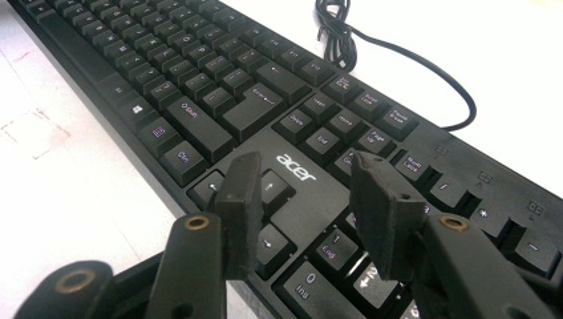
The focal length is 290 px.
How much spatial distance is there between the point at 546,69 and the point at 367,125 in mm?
172

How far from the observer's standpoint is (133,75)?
0.606 ft

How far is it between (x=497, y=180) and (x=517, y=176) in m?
0.011

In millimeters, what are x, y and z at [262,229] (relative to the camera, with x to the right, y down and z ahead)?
(-8, 31, 128)

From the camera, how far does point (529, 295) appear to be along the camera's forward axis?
47mm

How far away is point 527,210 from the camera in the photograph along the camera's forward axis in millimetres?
128

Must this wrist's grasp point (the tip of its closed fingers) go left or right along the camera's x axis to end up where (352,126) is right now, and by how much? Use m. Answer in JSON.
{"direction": "right", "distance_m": 0.029}

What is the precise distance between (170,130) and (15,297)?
99 mm

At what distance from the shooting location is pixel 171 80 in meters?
0.185

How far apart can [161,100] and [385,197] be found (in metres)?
0.144

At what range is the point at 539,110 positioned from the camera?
0.191 m

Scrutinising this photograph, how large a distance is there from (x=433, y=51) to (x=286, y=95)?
14.3 cm

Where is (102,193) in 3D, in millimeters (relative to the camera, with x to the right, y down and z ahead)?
(-97, 19, 156)

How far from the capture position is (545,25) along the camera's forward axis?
0.252 m

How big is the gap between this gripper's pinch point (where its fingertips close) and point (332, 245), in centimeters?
3.3

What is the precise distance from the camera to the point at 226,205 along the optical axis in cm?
7.2

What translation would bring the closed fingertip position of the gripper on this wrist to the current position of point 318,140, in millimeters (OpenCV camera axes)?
(10, -16, 37)

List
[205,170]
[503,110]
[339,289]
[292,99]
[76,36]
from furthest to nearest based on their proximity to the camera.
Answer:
1. [76,36]
2. [503,110]
3. [292,99]
4. [205,170]
5. [339,289]

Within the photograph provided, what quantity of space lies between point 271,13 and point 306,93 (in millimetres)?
133

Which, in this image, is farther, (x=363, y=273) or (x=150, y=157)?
(x=150, y=157)

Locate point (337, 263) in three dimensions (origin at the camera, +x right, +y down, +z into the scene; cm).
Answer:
(2.3, 4.2, 11.5)

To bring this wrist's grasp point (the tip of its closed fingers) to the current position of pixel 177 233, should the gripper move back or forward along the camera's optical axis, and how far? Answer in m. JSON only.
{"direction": "back", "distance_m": 0.047}

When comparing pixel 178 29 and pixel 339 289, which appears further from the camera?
pixel 178 29

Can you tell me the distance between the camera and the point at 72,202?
0.153 metres

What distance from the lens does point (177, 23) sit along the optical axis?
221 mm

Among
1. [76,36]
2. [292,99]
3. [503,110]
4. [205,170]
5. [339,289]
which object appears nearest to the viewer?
[339,289]

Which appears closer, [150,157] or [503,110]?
[150,157]
